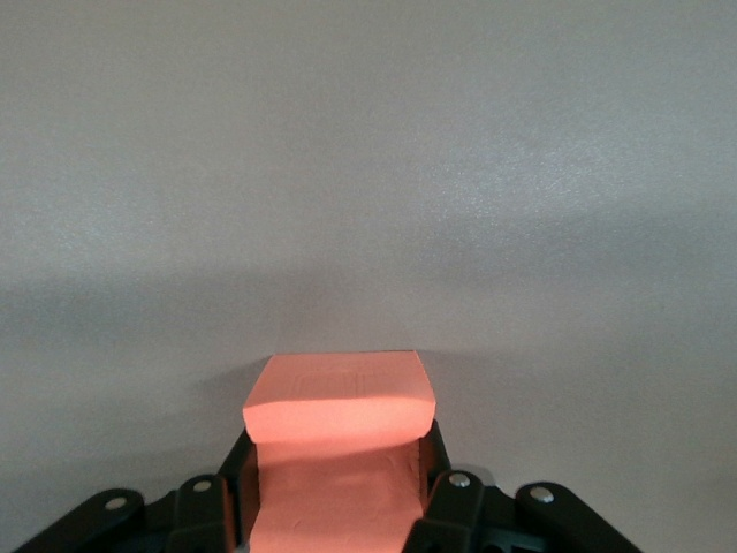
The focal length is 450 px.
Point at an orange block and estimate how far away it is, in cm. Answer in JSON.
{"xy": [336, 421], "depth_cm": 13.6}
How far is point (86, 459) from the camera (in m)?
0.193
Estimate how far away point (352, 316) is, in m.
0.196
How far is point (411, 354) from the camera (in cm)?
19.4
